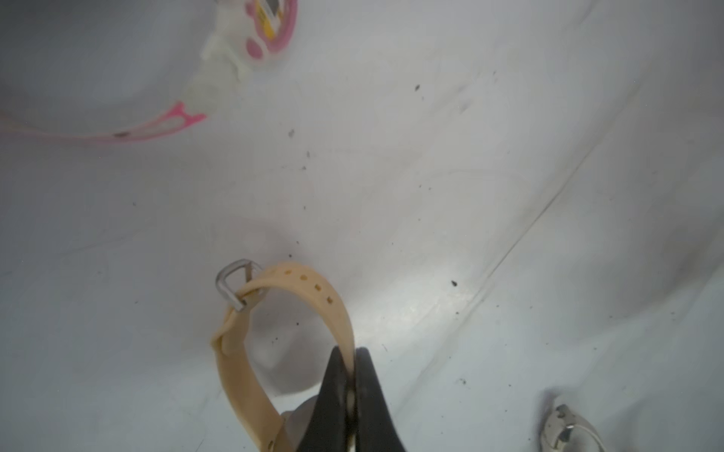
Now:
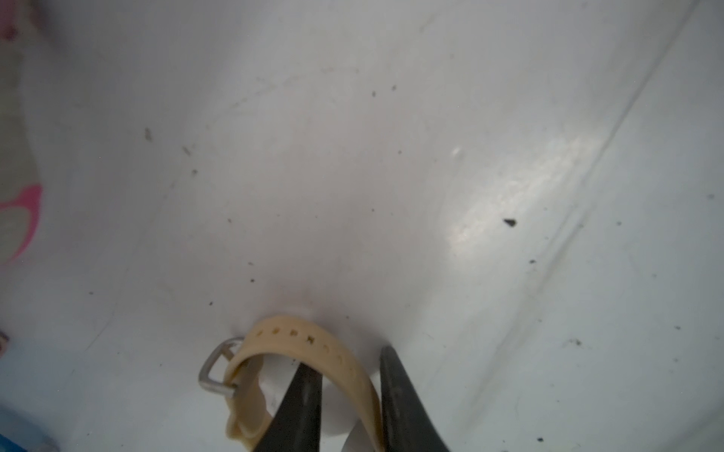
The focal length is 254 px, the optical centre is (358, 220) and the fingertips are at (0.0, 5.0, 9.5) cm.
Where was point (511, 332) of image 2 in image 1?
[432, 362]
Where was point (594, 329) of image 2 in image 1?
[475, 374]
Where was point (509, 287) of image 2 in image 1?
[441, 326]
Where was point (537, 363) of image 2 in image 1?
[439, 393]
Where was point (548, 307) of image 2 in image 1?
[456, 349]
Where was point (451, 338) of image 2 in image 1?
[397, 355]
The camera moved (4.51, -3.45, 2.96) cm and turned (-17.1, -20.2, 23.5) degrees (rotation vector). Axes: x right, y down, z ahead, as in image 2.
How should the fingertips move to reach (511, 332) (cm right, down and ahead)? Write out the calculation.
Match in image 1: (432, 362)
Lens distortion: small
Corrected for the turn = (432, 362) rotated by (17.1, 20.2, -23.5) degrees = (574, 232)
Shift in y = 232 - 332 = -100 px
Pixels from centre = 232 - 220 = 12 px
Depth = (focal length * move down - pixels from centre * move ahead) / shift = (254 * (-3.45) - 12 * 2.96) / (-100) = (-876.3 - 35.52) / (-100) = -911.82 / (-100) = 9.1 cm
Right of the camera ~ 5.5 cm
Down from the camera ~ 3.8 cm
From the fingertips = (right, down, depth) - fingertips = (5.5, 3.8, 9.1) - (0.0, 5.0, 9.5) = (5.5, -1.2, -0.4) cm
If I closed now, would that point be between the fingertips? no
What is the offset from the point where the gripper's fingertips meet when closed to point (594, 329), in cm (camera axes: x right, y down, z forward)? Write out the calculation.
Match in image 1: (475, 374)
Lens distortion: small, but non-square pixels can throw off triangulation
Estimated depth ~ 8.3 cm
Right of the camera ~ 7.8 cm
Down from the camera ~ 3.4 cm
From the fingertips = (right, down, depth) - fingertips = (7.8, 3.4, 8.3) - (0.0, 5.0, 9.5) = (7.8, -1.6, -1.2) cm
If I closed now, would that point be between the fingertips? no
